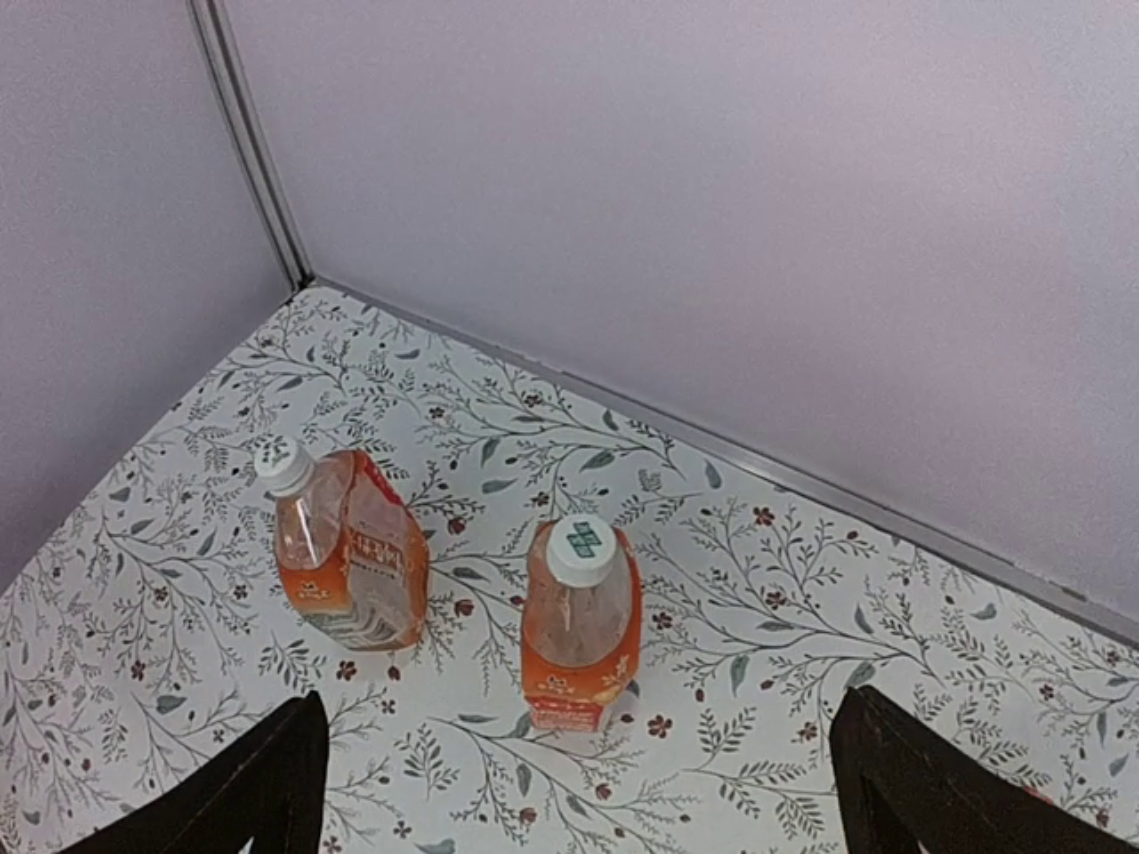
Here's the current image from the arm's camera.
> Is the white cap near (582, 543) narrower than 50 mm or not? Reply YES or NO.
YES
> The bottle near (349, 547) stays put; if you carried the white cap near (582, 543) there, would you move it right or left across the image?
Left
